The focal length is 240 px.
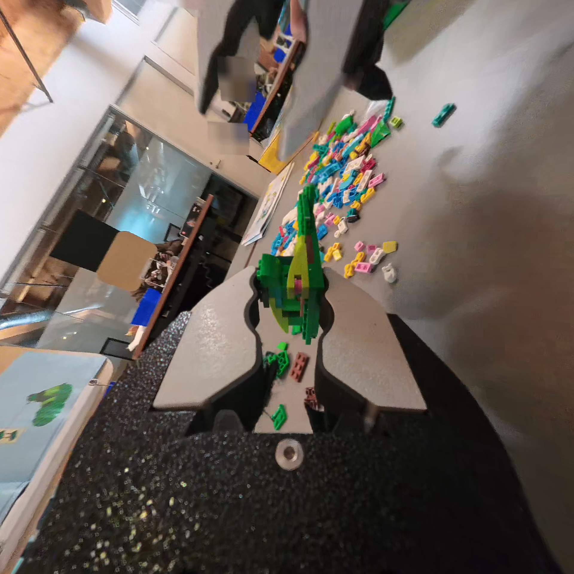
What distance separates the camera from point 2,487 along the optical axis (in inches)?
10.95

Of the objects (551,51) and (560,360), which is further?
(551,51)

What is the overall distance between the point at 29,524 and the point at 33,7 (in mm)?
5226

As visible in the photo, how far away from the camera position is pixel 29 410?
344 mm

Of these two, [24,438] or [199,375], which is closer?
[199,375]

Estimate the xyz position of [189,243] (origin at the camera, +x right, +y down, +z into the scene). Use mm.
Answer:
(-657, -297, 1631)

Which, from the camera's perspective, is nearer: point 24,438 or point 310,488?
point 310,488

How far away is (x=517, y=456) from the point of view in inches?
3.55

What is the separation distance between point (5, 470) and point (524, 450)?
0.500 m

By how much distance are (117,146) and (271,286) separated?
4.516 meters

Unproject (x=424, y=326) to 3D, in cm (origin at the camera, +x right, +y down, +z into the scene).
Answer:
(8.0, 2.3, 14.1)

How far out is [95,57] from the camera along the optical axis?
10.571 ft

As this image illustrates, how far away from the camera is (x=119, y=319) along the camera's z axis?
3.345 meters

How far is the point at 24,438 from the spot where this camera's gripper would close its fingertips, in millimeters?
440

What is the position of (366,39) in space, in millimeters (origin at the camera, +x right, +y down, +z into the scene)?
(41, -127, 123)

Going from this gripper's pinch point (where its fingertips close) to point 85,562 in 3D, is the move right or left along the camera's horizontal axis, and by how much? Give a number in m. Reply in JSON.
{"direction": "left", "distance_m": 0.031}

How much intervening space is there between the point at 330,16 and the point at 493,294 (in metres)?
0.161

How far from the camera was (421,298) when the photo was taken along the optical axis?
0.491 ft

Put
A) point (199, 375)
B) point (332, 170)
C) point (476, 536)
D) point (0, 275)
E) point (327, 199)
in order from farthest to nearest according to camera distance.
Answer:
1. point (0, 275)
2. point (332, 170)
3. point (327, 199)
4. point (199, 375)
5. point (476, 536)

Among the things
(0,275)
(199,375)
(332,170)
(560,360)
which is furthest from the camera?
(0,275)

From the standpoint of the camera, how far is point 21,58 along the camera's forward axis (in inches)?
110.83

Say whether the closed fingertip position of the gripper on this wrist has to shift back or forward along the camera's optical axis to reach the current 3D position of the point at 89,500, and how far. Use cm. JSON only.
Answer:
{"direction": "back", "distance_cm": 9.8}

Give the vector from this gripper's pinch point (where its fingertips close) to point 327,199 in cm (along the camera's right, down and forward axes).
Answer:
(5.1, -10.1, 16.0)

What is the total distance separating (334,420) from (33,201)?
169.54 inches

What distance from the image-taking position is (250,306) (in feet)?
0.322

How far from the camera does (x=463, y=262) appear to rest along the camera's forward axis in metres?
0.137

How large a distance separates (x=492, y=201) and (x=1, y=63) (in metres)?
4.935
